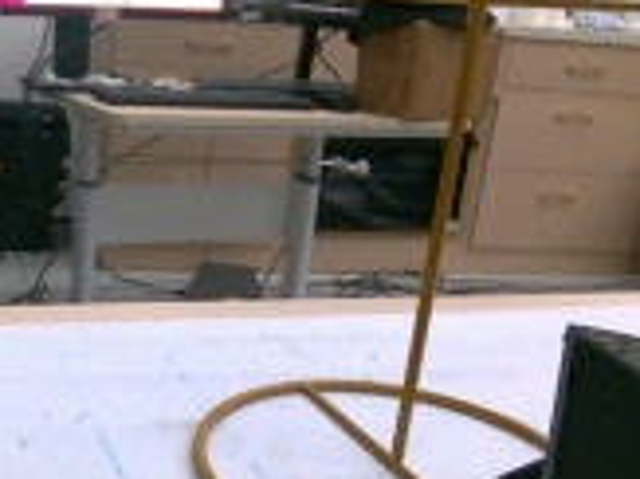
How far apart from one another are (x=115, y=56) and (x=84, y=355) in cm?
226.0

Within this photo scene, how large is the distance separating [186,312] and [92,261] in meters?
1.466

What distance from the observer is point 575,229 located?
3.268 m

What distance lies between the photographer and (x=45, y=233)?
2.764 meters

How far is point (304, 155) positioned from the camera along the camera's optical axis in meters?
2.193

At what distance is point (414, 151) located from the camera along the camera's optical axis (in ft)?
10.065

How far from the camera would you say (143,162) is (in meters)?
2.695

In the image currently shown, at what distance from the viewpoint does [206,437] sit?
1.109ft

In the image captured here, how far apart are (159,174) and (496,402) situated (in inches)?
93.84

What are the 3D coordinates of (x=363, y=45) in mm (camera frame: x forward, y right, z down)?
(1807, 74, -384)

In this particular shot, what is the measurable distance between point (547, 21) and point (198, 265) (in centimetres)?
143.0

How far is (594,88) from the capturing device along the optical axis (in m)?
3.146

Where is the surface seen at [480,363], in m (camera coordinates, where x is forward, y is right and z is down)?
(0.477, 0.083, 0.067)

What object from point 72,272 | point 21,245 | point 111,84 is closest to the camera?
point 111,84

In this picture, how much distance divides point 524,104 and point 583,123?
22.8cm

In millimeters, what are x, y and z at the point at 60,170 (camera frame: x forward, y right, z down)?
(2756, -855, -233)

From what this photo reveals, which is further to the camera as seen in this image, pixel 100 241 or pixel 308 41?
pixel 308 41

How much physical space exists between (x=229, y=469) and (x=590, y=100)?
3.021 metres

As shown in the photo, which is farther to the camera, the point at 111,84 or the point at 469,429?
the point at 111,84

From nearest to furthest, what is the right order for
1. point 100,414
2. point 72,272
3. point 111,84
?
point 100,414
point 111,84
point 72,272

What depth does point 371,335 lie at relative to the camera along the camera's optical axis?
19.49 inches

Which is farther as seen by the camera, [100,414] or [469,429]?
[469,429]

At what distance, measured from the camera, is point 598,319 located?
58.7 cm
